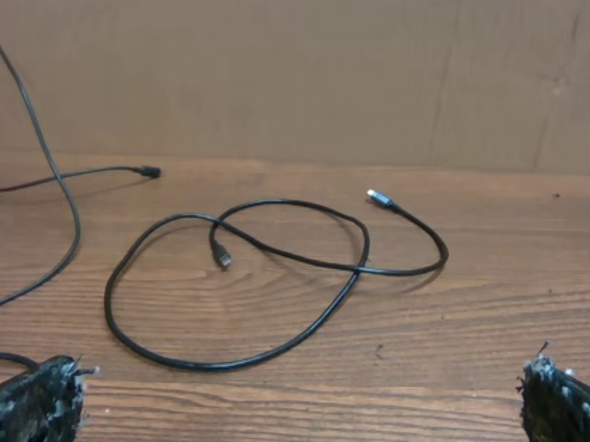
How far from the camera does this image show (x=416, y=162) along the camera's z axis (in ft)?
2.032

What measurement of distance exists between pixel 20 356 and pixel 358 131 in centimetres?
44.8

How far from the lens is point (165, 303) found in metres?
0.368

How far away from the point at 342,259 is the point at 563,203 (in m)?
0.304

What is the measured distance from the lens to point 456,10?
0.529 meters

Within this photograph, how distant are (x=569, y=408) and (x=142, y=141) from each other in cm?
61.3

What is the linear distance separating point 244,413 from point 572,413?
0.771 ft

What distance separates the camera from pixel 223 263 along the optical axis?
411 millimetres

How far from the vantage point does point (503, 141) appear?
0.601 meters

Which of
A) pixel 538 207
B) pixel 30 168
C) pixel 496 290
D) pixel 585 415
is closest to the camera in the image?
pixel 585 415

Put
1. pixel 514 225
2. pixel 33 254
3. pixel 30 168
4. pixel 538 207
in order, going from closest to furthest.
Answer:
pixel 33 254 → pixel 514 225 → pixel 538 207 → pixel 30 168

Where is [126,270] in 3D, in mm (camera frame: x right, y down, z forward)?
(-147, 44, 402)

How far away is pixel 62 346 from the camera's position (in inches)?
12.79

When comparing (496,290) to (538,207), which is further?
(538,207)

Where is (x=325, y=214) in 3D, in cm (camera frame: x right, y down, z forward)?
(3.4, -0.7, 49.7)

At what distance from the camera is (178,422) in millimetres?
275

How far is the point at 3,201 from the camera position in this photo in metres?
0.505

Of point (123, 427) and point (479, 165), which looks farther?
point (479, 165)

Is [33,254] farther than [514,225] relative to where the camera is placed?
No

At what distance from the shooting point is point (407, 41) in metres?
0.547

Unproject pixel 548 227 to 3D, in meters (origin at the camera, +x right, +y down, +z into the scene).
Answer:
(0.275, 0.007, 0.484)

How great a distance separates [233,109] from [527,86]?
1.229 feet

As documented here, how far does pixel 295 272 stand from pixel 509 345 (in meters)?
0.181
